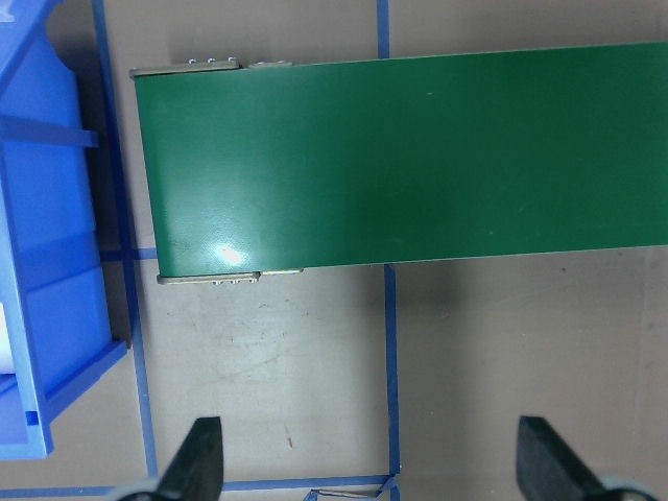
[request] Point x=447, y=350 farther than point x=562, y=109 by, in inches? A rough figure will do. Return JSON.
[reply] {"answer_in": 4}
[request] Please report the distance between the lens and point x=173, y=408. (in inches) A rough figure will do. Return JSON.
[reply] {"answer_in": 18}
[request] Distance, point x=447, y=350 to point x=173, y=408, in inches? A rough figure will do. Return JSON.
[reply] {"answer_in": 11}
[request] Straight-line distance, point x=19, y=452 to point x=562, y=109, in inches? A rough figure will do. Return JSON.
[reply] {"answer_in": 18}
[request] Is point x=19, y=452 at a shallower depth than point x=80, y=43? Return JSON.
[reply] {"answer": true}
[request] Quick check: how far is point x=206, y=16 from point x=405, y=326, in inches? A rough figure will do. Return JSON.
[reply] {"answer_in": 13}
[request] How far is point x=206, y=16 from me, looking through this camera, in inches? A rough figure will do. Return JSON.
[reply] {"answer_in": 16}
